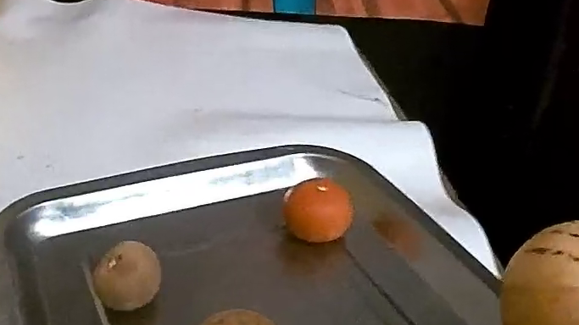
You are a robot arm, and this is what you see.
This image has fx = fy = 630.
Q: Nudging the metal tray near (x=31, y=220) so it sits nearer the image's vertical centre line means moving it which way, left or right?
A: Right.
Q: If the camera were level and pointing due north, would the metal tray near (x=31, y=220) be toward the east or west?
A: West.
